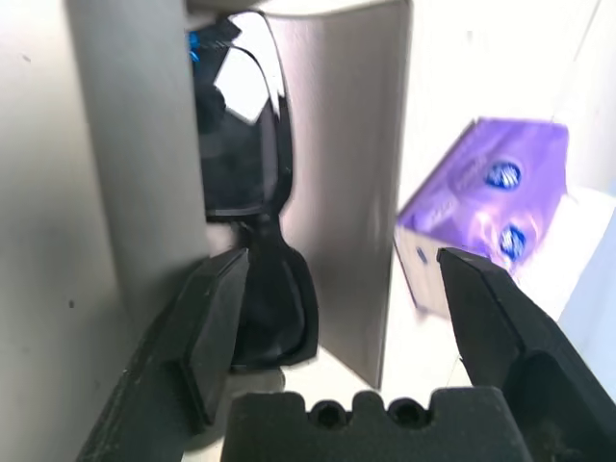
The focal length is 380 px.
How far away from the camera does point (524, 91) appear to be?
0.333 m

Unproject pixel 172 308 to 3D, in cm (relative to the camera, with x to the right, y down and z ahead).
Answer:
(-3.1, 1.9, 9.0)

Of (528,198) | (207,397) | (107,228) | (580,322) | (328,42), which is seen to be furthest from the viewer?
(580,322)

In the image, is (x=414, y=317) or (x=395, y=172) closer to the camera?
(x=395, y=172)

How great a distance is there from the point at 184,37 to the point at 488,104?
0.862 feet

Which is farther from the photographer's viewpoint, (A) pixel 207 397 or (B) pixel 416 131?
(B) pixel 416 131

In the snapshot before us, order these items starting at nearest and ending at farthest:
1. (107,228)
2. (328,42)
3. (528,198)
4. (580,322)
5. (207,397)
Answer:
(207,397) → (107,228) → (328,42) → (528,198) → (580,322)

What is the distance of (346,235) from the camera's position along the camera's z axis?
0.528 ft

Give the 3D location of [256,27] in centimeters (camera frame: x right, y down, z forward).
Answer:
(-1.6, -6.5, 12.3)

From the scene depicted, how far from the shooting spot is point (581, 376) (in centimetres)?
6.9

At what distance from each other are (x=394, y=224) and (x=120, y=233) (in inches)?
3.62

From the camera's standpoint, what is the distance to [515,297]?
3.56 inches

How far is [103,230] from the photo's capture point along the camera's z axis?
119 mm

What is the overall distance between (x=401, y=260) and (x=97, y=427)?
0.215 m

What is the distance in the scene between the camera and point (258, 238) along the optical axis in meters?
0.146

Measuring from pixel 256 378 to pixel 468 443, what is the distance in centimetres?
12.0

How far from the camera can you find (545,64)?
1.157ft

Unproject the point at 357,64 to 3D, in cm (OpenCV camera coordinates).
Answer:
(1.9, -5.9, 13.7)

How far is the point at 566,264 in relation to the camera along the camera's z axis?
0.228 metres

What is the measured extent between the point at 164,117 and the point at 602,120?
70.6 centimetres

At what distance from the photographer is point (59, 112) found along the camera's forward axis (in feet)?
0.336

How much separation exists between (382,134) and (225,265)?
72mm

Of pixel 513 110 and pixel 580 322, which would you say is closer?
pixel 513 110
